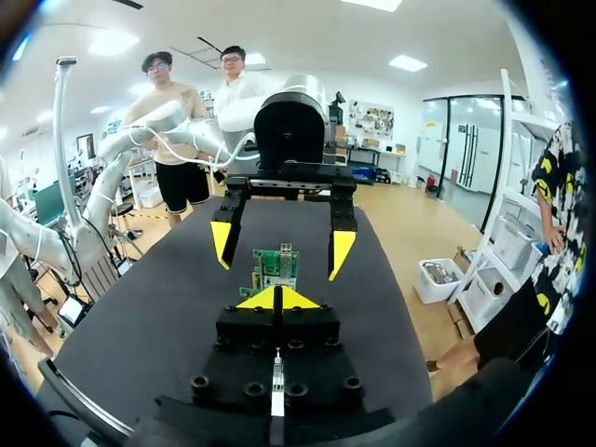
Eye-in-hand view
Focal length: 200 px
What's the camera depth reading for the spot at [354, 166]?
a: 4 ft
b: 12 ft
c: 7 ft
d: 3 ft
b
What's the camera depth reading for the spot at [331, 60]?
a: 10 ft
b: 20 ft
a
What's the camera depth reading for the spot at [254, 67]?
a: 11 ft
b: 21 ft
a
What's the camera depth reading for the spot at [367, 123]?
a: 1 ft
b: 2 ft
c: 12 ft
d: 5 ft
c
